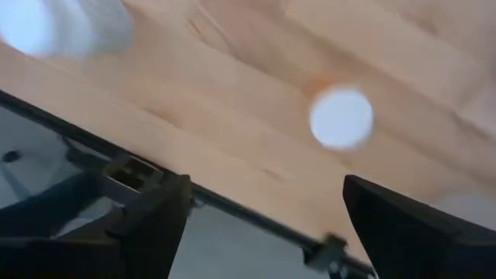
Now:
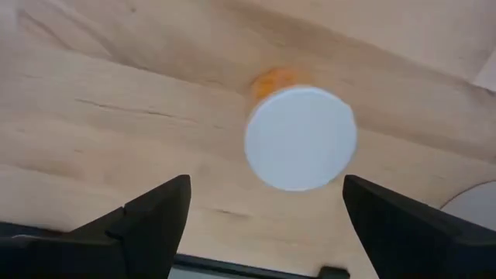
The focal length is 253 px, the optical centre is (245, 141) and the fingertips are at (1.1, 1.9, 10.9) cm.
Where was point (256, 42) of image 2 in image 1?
[318, 59]
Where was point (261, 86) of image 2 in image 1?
[316, 86]
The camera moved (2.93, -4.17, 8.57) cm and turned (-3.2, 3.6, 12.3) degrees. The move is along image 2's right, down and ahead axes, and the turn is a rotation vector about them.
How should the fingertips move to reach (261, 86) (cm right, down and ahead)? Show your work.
In image 1: (316, 86)
Lens distortion: small
Without the rotation = (316, 86) rotated by (3.2, -3.6, -12.3) degrees = (285, 60)
Shift in y = 60 - 86 = -26 px
Pixels from centre = 60 - 141 = -81 px
Depth = (focal length × move down - pixels from centre × move ahead) / shift = (253 × (-4.17) - (-81) × 8.57) / (-26) = (-1055.01 - (-694.17)) / (-26) = -360.84 / (-26) = 13.9 cm
Right of the camera = (x - centre x) × depth / focal length = (261 - 245) × 13.9 / 253 = 0.9 cm
Down from the camera = (y - centre y) × depth / focal length = (86 - 141) × 13.9 / 253 = -3.0 cm
Offset = (right, down, depth) - fingertips = (0.9, -3.0, 13.9) - (1.1, 1.9, 10.9) = (-0.2, -4.9, 3.0) cm
Would closing now pinch that exact spot? no
